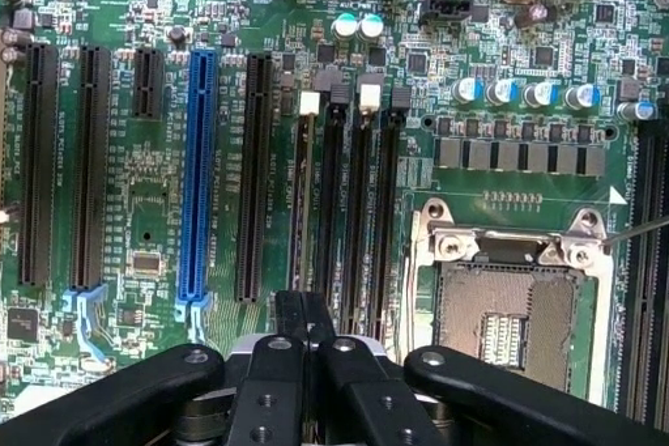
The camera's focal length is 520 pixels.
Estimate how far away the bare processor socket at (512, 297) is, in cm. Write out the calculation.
Actual size ≈ 7.7 cm
Edges: (404, 287), (611, 307)
Size in pixels = √((611 - 404)² + (307 - 287)²) = 208 px
Depth = focal length × actual size / size in pixels = 520 × 7.7 / 208 = 19.2 cm
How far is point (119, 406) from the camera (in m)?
0.086
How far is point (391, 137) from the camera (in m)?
0.187
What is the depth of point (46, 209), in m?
0.195
